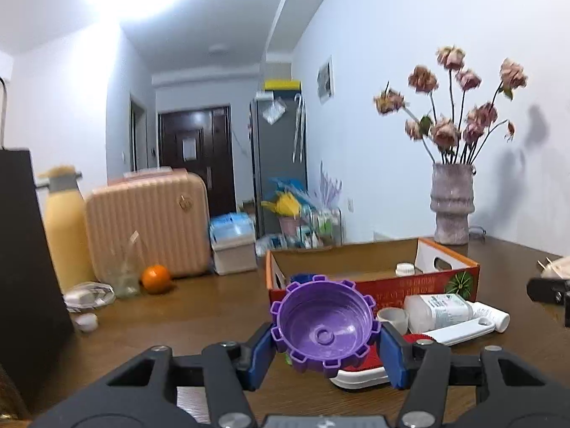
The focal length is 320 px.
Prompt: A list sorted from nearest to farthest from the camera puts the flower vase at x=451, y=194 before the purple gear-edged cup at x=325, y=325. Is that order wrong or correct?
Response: wrong

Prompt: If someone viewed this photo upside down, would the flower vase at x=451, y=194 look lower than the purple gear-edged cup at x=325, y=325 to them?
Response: yes

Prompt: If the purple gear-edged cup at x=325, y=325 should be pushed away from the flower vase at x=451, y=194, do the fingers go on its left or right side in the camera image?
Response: right

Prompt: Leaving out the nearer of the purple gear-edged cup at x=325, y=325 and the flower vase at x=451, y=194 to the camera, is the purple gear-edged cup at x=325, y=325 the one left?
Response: no

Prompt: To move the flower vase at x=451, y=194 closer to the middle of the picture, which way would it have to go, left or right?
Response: left

